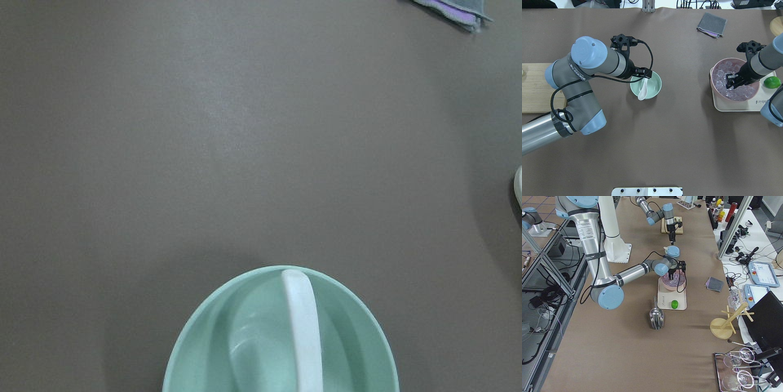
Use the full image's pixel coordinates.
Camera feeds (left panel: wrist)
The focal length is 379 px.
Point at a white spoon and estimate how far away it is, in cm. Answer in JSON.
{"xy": [301, 335], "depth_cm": 19.7}
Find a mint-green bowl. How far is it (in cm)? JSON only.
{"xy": [196, 343], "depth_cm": 21.7}
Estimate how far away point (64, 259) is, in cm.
23.9
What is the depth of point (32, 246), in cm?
23.6
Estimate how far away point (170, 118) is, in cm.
29.2
